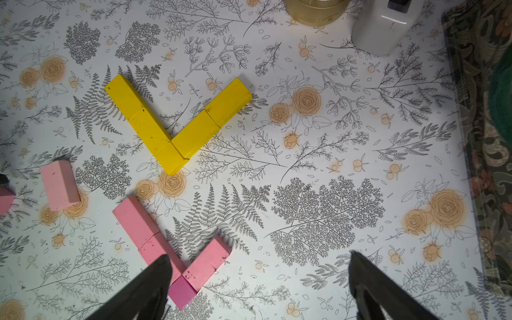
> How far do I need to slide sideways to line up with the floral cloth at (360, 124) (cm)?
right 13.7 cm
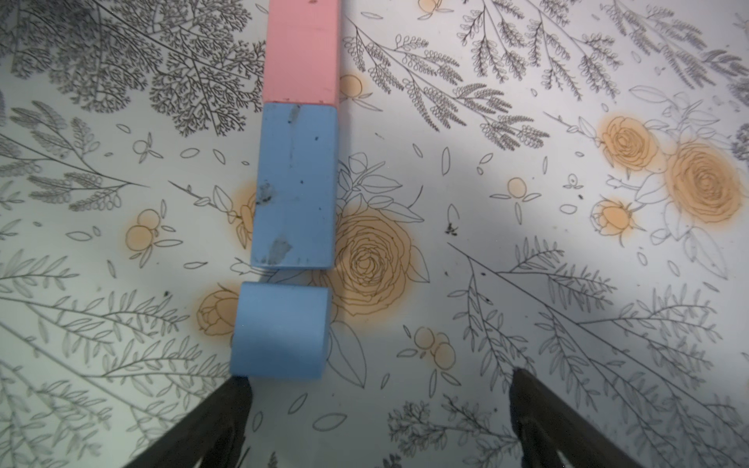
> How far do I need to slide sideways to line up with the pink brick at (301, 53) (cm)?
left 3.4 cm
